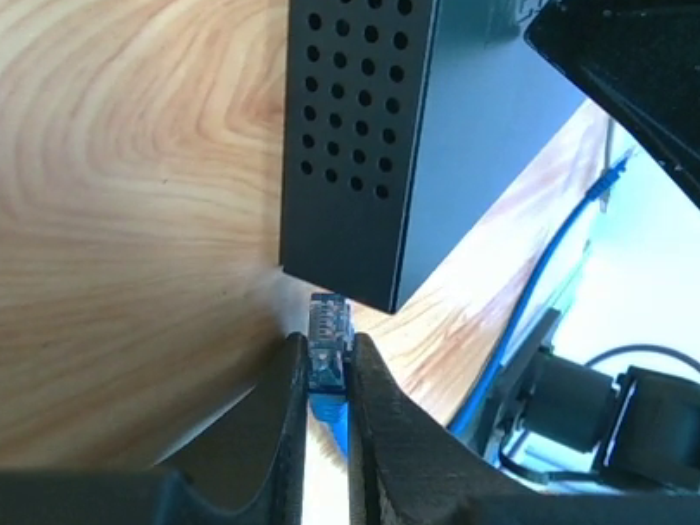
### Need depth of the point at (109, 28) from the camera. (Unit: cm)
around 7.7 cm

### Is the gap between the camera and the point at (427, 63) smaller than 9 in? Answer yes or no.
yes

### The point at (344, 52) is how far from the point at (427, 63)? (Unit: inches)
around 0.5 in

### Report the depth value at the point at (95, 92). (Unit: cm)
around 7.8 cm

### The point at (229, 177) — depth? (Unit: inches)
around 4.2 in

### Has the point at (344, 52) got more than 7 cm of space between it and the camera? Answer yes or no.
yes

